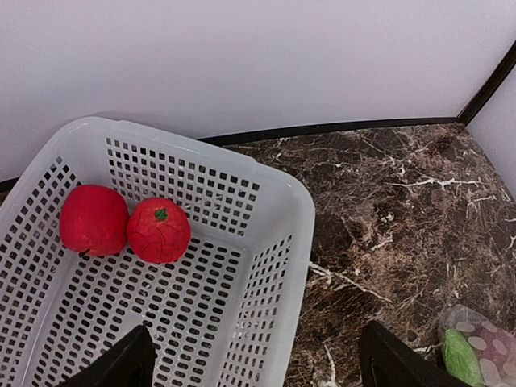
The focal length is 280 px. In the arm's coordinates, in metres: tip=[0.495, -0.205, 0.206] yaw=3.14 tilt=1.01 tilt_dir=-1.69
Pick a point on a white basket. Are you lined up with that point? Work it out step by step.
White basket: pixel (219, 310)
Where the gripper would land if lowered straight down: (224, 350)
Gap right in the image ~ -0.005 m
Gap up in the image ~ 0.044 m
Image right, in the arm's axes = (cos(yaw), sin(yaw)) = (cos(3.14), sin(3.14)) = (-1.000, 0.002)
Image up, in the arm's axes = (-sin(yaw), cos(yaw)) = (-0.002, -1.000)
Move = gap right * image right + gap up * image up = -0.005 * (-1.000, 0.002) + 0.044 * (-0.002, -1.000) = (0.005, -0.044) m
New position = tip + move = (0.495, -0.205) + (0.005, -0.044) = (0.500, -0.249) m
Length of the move = sqrt(0.005**2 + (-0.044)**2) = 0.044 m
Lined up (within 0.02 m)? 0.044 >= 0.02, so no
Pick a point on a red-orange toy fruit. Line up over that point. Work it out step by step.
Red-orange toy fruit: pixel (158, 227)
Where the gripper would land if lowered straight down: (224, 350)
Gap right in the image ~ -0.066 m
Gap up in the image ~ 0.101 m
Image right, in the arm's axes = (cos(yaw), sin(yaw)) = (cos(3.14), sin(3.14)) = (-1.000, 0.002)
Image up, in the arm's axes = (-sin(yaw), cos(yaw)) = (-0.002, -1.000)
Move = gap right * image right + gap up * image up = -0.066 * (-1.000, 0.002) + 0.101 * (-0.002, -1.000) = (0.066, -0.101) m
New position = tip + move = (0.495, -0.205) + (0.066, -0.101) = (0.561, -0.306) m
Length of the move = sqrt(0.066**2 + (-0.101)**2) = 0.121 m
Lined up before the move (within 0.02 m)? 0.121 >= 0.02, so no
